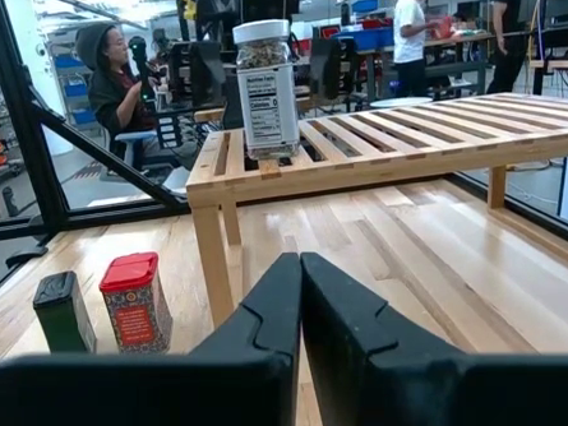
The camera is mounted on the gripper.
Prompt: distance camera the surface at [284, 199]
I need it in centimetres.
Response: 77.0 centimetres

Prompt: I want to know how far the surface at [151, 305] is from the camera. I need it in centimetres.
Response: 37.0 centimetres

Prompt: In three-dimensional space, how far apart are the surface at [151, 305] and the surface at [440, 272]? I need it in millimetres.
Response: 311 millimetres

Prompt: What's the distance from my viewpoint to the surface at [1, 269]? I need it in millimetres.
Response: 673 millimetres

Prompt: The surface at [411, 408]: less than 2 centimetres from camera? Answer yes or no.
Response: no

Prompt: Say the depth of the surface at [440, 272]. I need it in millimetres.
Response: 471 millimetres

